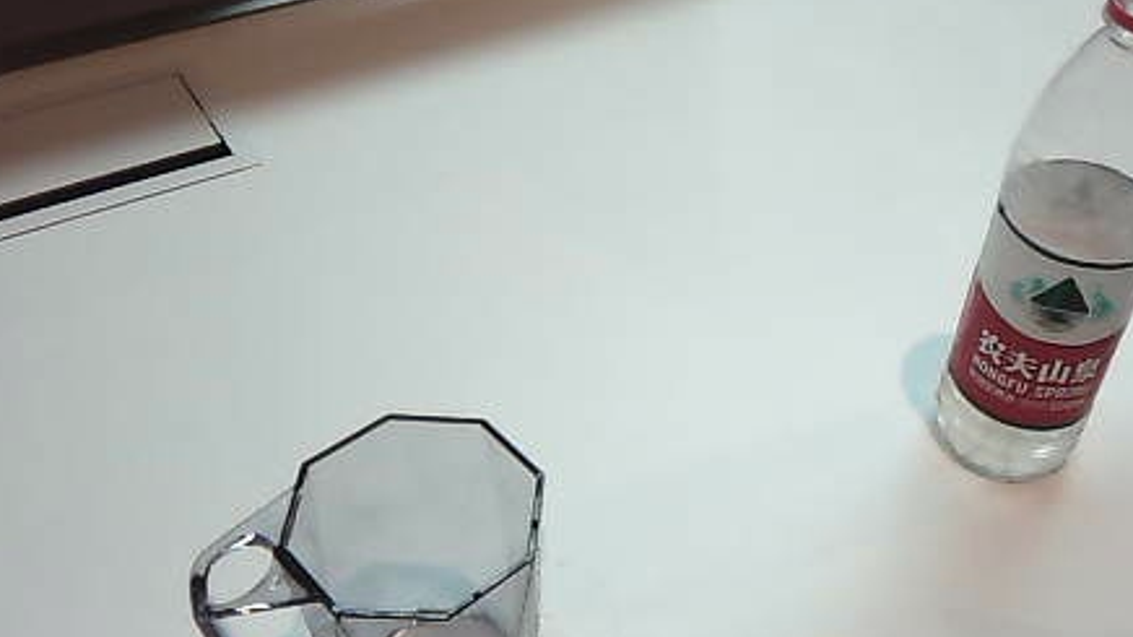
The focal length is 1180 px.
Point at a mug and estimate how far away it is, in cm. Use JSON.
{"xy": [378, 531], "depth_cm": 40.9}
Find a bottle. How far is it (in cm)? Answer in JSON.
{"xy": [1100, 162], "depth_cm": 40.7}
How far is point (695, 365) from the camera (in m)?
0.557
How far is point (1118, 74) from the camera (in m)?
0.396
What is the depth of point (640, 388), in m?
0.544
